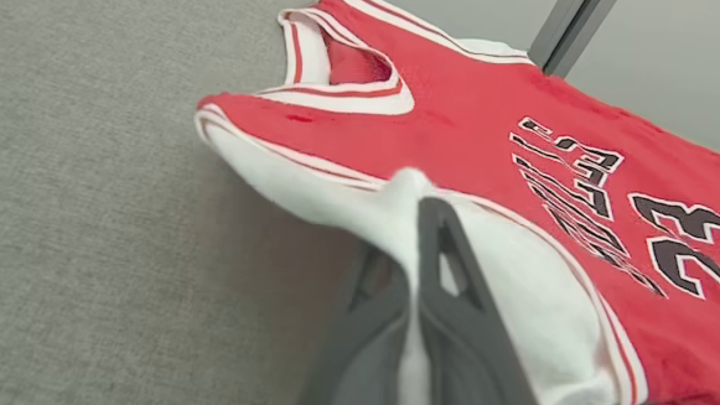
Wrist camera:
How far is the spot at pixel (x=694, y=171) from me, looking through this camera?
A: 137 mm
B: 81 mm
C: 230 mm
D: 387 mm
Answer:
D
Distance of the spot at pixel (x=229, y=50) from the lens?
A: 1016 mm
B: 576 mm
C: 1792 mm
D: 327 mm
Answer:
D
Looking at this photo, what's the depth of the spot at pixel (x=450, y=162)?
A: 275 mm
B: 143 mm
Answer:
A
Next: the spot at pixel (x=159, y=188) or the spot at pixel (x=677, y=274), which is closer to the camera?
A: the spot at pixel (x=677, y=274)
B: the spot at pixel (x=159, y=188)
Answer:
B
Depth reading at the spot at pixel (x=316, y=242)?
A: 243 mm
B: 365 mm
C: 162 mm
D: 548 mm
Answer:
A
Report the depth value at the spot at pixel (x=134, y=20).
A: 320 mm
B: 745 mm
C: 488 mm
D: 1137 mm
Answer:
A
